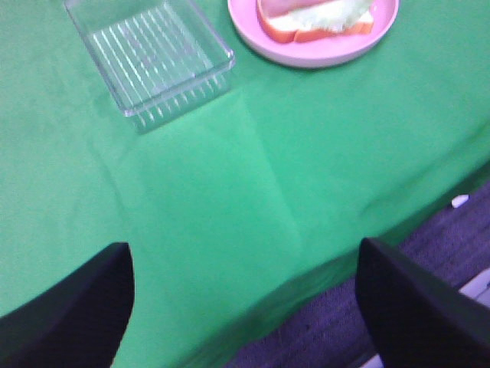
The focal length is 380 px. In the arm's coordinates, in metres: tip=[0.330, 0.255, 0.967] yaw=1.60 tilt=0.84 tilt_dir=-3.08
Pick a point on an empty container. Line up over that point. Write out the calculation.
Empty container: at (148, 54)
Going straight down, the gripper lands at: (245, 330)
Gap right in the picture ~ -0.121 m
Gap up in the picture ~ 0.318 m
Picture right, in the arm's axes = (cos(yaw), sin(yaw)) = (cos(1.60), sin(1.60)) = (-0.029, 1.000)
Picture up, in the arm's axes = (-sin(yaw), cos(yaw)) = (-1.000, -0.029)
Move = gap right * picture right + gap up * picture up = -0.121 * (-0.029, 1.000) + 0.318 * (-1.000, -0.029) = (-0.314, -0.130) m
Goal = tip + move = (0.330, 0.255) + (-0.314, -0.130) = (0.016, 0.125) m
Distance to move = sqrt((-0.314)**2 + (-0.130)**2) = 0.340 m
Lined up before moving (within 0.02 m)? 0.340 >= 0.02, so no
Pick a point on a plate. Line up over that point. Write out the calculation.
Plate: at (307, 54)
Going straight down, the gripper lands at: (245, 330)
Gap right in the picture ~ 0.076 m
Gap up in the picture ~ 0.308 m
Picture right, in the arm's axes = (cos(yaw), sin(yaw)) = (cos(1.60), sin(1.60)) = (-0.029, 1.000)
Picture up, in the arm's axes = (-sin(yaw), cos(yaw)) = (-1.000, -0.029)
Move = gap right * picture right + gap up * picture up = 0.076 * (-0.029, 1.000) + 0.308 * (-1.000, -0.029) = (-0.310, 0.067) m
Goal = tip + move = (0.330, 0.255) + (-0.310, 0.067) = (0.020, 0.322) m
Distance to move = sqrt((-0.310)**2 + 0.067**2) = 0.317 m
Lined up before moving (within 0.02 m)? 0.317 >= 0.02, so no
